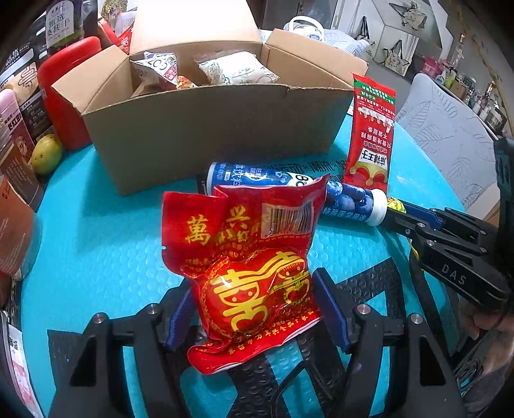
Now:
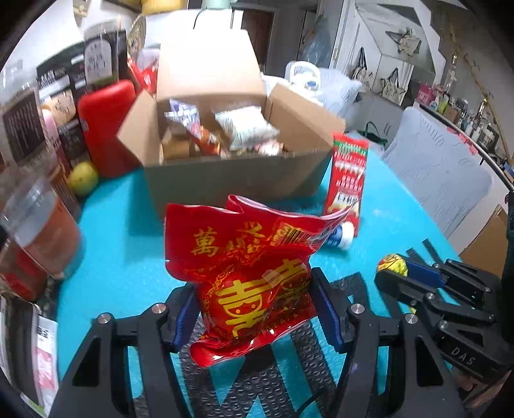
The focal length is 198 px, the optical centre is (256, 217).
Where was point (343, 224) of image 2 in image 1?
[372, 191]
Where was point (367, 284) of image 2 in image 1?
[401, 273]
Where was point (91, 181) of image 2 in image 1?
[54, 157]
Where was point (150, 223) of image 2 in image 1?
[108, 200]
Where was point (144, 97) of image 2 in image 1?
[111, 50]
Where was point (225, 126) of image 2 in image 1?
[210, 72]
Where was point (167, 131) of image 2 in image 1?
[141, 85]
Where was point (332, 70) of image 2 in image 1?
[334, 31]
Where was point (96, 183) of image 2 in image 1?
[59, 158]
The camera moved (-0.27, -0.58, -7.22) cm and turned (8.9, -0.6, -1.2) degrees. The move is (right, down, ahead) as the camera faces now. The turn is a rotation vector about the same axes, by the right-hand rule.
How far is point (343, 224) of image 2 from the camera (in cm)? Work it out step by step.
In image 1: (372, 191)
Lens distortion: too large to triangulate
Estimated depth: about 21.9 cm
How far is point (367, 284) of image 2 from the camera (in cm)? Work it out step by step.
In image 1: (401, 273)
Lens distortion: too large to triangulate
Estimated depth: about 19.8 cm
